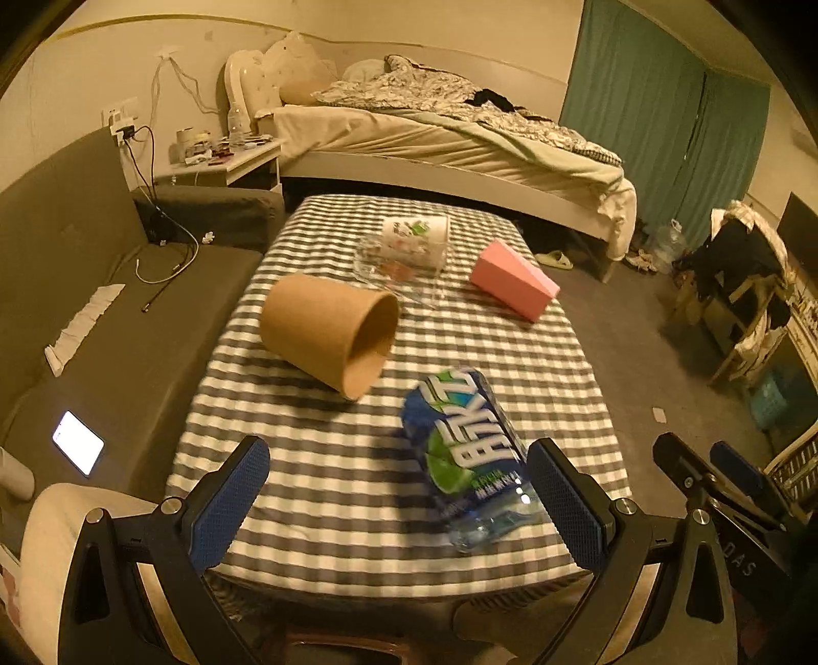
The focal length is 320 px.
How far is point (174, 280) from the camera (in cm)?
63.6
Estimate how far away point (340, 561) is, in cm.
16.9
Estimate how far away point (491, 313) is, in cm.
35.4
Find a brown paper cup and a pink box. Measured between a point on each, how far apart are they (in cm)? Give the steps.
Brown paper cup: at (333, 329), depth ≈ 20.7 cm
Pink box: at (501, 271), depth ≈ 33.4 cm
Difference in the image plane ≈ 17.6 cm
Depth difference = 33.4 − 20.7 = 12.7 cm
Distance = √(difference in the image plane² + depth difference²) = √(17.6² + 12.7²) = 21.7 cm
